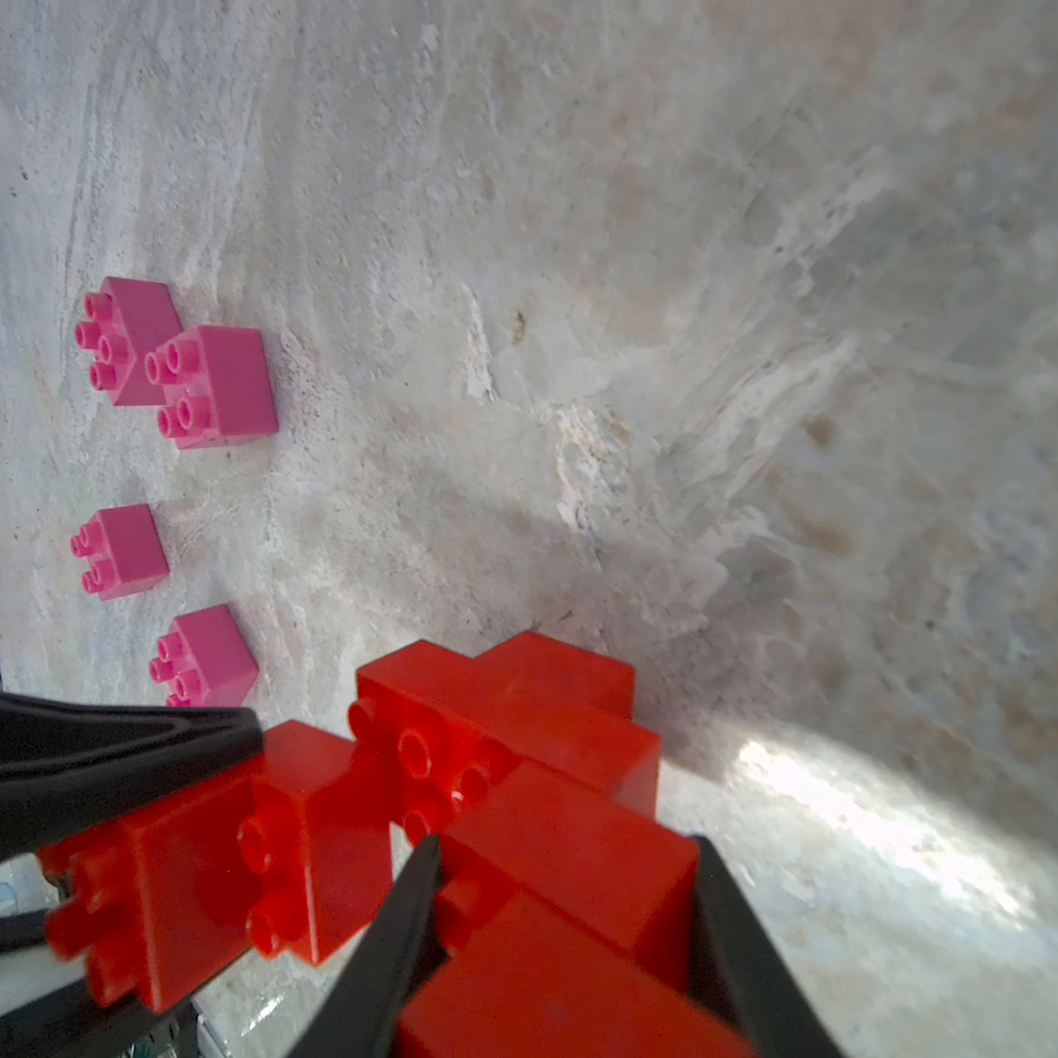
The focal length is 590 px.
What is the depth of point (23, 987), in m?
0.12
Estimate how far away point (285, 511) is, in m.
0.20
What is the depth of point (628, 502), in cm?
12.6
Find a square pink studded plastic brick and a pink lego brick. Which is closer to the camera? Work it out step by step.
Square pink studded plastic brick: at (207, 368), depth: about 17.9 cm
Pink lego brick: at (119, 545), depth: about 25.4 cm
Depths: 17.9 < 25.4
Closer to the camera: square pink studded plastic brick
